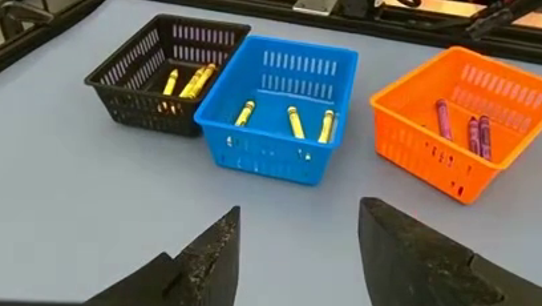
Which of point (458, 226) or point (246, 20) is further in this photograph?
point (246, 20)

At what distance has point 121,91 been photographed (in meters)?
0.367

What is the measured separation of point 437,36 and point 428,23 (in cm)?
3.5

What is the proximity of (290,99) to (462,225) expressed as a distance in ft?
0.671

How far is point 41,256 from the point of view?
0.970ft

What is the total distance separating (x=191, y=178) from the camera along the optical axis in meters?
0.361

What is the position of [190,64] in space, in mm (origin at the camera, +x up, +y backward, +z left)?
(103, -495, 94)

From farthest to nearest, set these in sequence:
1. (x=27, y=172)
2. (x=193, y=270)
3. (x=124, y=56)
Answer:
(x=124, y=56)
(x=27, y=172)
(x=193, y=270)

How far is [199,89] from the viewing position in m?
0.451

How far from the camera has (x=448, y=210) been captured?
1.137ft

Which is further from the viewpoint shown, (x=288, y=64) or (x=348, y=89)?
(x=288, y=64)

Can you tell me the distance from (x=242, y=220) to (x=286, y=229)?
0.034 metres

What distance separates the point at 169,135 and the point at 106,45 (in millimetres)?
203

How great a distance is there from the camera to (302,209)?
0.341 meters

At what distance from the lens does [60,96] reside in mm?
441

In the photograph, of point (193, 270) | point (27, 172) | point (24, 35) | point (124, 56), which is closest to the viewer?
point (193, 270)

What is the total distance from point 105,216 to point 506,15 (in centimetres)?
48.4

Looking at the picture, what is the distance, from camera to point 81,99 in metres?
0.438

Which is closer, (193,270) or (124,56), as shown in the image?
(193,270)

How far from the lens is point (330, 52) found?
1.391 feet

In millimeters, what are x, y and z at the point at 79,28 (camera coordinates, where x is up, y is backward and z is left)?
(166, -556, 256)

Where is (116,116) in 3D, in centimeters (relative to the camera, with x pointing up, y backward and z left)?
(3.4, -39.6, 14.6)

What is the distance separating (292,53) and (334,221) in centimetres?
18.4
